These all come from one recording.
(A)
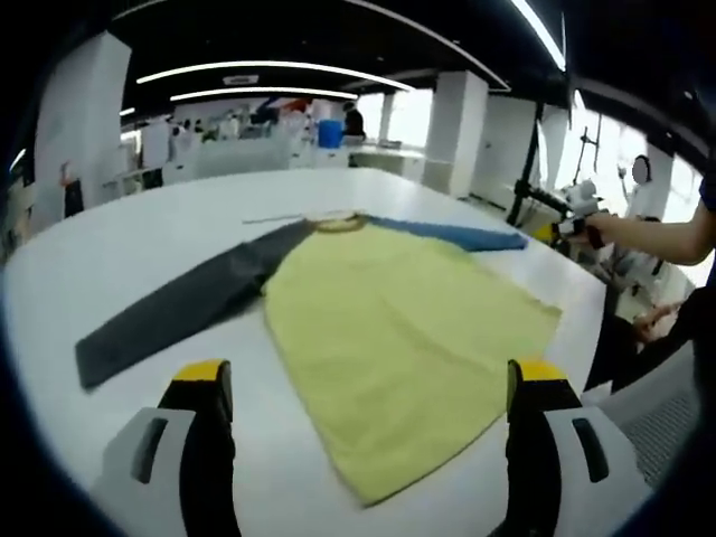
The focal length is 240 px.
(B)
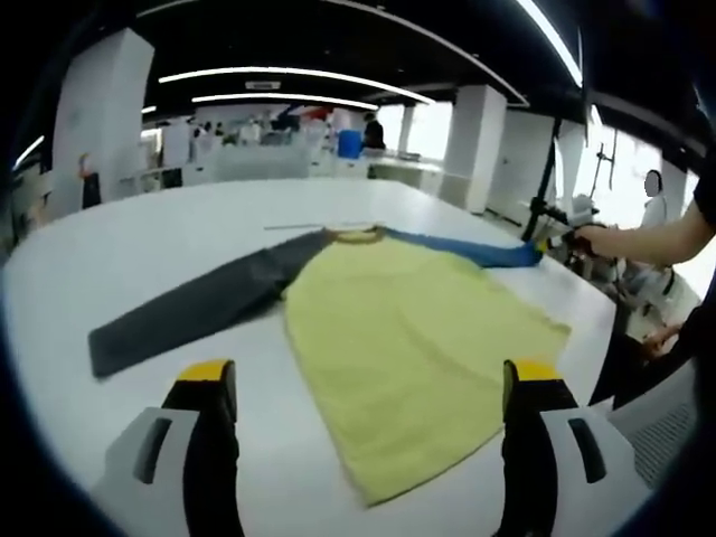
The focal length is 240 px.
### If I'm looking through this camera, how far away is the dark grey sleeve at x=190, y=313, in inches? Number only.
8.8

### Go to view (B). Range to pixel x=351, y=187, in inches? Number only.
37.1

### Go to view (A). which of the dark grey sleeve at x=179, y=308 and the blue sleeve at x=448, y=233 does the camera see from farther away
blue sleeve

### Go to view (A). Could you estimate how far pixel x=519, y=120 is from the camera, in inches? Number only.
131.1

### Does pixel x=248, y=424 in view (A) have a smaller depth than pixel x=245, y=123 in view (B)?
Yes

